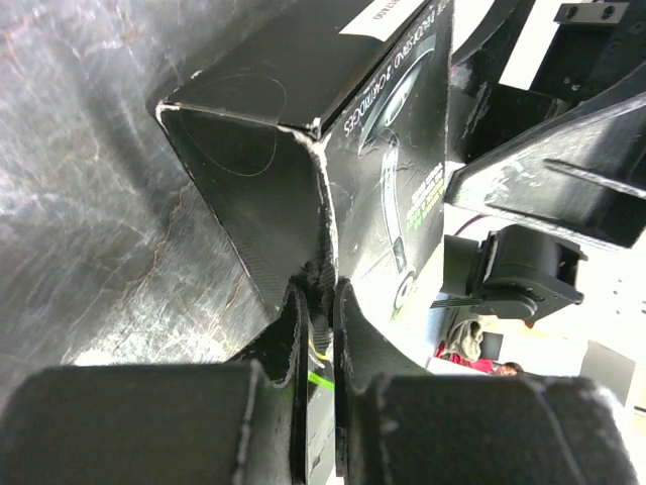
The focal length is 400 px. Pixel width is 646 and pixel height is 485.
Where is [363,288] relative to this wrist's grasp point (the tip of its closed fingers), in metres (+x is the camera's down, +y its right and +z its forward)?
(-0.001, 0.015, 0.004)

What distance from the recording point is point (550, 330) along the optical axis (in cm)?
37.0

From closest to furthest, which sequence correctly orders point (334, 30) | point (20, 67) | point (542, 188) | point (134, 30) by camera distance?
point (20, 67)
point (134, 30)
point (334, 30)
point (542, 188)

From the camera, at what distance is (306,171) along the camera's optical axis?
0.322ft

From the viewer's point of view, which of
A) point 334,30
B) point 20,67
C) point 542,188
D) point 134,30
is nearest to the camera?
point 20,67

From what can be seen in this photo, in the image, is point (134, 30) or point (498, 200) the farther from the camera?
point (498, 200)

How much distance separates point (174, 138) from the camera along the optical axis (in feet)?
0.38

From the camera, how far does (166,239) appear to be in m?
0.12

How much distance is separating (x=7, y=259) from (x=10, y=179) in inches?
0.69

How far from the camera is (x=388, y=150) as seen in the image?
12.9cm

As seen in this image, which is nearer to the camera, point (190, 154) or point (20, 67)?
point (20, 67)

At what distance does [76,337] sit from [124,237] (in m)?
0.03

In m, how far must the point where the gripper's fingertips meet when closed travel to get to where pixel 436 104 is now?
0.09

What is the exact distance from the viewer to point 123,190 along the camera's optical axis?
10.8 cm

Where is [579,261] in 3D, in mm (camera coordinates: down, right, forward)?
(16, 232, 363)

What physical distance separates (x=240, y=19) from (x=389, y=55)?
58mm

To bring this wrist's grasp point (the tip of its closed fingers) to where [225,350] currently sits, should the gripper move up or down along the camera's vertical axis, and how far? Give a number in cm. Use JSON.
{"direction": "down", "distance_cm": 2.6}

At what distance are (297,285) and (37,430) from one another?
0.360ft

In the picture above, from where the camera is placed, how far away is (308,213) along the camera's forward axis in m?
0.11

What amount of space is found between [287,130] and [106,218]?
5.5 centimetres

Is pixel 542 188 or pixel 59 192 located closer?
pixel 59 192

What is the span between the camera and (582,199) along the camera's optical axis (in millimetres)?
153

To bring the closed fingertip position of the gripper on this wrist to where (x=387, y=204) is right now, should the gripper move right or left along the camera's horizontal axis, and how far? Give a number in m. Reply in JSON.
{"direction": "right", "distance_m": 0.023}

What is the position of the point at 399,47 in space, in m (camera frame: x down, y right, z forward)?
(-0.056, 0.020, 0.112)

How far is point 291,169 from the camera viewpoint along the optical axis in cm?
10.1

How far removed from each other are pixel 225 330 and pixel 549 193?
0.14m

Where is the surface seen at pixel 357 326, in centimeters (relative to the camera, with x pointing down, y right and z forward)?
(2.1, 0.7, 10.0)
